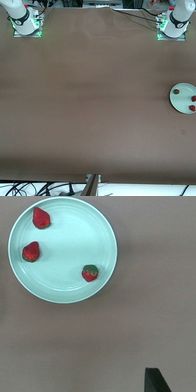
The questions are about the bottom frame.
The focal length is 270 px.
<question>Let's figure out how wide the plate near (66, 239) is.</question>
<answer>About 19.8 centimetres.</answer>
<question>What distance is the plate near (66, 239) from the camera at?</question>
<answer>About 50.7 centimetres.</answer>
